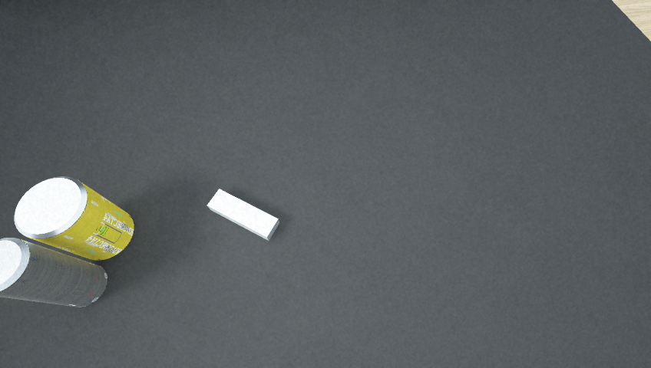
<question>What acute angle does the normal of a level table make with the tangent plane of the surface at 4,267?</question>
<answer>about 90°</answer>
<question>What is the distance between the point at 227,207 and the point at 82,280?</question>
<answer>about 18.2 cm</answer>
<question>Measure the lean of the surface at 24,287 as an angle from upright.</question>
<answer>about 0°</answer>
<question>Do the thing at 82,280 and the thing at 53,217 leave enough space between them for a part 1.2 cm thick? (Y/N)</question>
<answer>N</answer>
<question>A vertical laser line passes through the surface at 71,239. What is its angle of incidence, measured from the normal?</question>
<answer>about 90°</answer>
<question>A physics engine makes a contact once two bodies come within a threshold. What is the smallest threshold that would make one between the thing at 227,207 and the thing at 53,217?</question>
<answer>about 10.5 cm</answer>
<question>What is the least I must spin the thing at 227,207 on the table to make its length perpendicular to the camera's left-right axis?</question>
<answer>about 66°</answer>
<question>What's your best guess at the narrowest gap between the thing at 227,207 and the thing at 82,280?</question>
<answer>about 15.1 cm</answer>
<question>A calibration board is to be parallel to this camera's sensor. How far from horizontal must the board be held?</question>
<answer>about 26°</answer>
